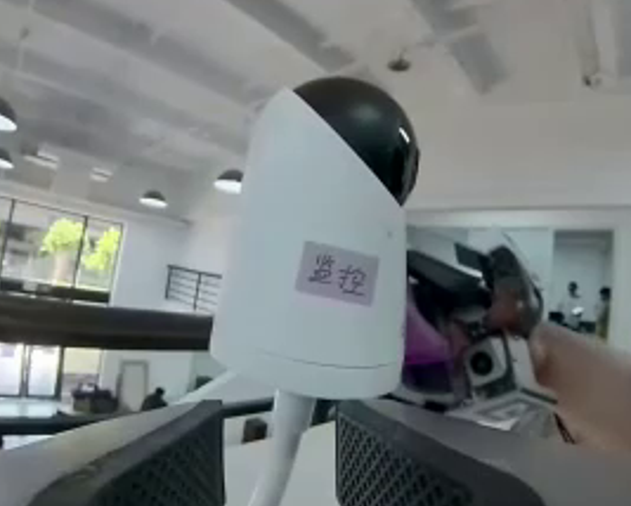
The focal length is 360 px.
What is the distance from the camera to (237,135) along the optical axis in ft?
20.075

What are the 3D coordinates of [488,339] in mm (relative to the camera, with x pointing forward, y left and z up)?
(240, -121, -61)

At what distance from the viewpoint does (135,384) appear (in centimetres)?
797.8

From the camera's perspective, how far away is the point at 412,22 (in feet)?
9.656

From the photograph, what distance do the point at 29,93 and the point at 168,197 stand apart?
11.174 ft

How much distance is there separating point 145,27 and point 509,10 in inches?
160.13

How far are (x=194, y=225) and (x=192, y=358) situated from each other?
3350mm

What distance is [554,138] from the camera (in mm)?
3491

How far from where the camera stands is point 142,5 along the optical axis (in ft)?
10.664

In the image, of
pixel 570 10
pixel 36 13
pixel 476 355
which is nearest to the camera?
pixel 476 355

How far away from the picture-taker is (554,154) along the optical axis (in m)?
3.484

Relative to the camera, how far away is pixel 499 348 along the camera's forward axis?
0.236 m

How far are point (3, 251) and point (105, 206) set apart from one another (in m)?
2.318

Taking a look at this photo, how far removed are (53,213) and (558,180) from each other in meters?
8.445

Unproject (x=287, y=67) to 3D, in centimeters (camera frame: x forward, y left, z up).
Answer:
(436.9, 34.3, 245.9)

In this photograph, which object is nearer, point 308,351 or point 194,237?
point 308,351

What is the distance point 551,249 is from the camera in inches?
195.58

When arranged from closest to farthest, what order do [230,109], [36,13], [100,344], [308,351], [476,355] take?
[308,351] < [476,355] < [100,344] < [36,13] < [230,109]

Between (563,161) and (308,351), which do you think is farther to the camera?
(563,161)

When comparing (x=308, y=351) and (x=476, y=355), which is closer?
(x=308, y=351)

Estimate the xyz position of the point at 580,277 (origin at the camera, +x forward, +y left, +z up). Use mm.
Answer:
(5226, -4317, -450)

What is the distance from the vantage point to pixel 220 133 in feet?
19.376

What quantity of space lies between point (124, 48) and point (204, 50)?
104.4 centimetres
